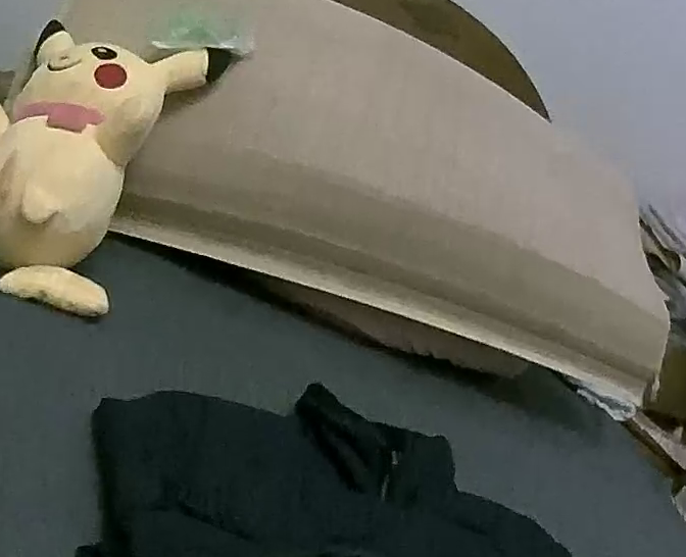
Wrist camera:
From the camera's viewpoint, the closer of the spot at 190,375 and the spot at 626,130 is the spot at 190,375.
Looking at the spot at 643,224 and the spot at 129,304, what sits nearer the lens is the spot at 129,304.
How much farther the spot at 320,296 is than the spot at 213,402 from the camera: 36.9 cm.
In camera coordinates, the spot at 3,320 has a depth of 51.2 cm.
